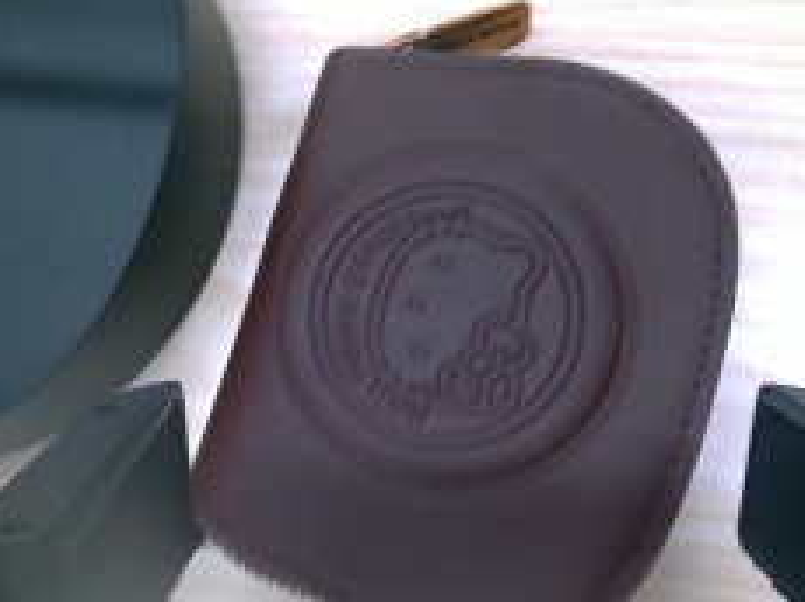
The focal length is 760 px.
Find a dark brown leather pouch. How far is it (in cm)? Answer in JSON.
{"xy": [453, 439], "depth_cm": 13.1}
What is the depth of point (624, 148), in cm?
13.1
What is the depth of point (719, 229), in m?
0.13
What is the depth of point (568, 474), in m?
0.13
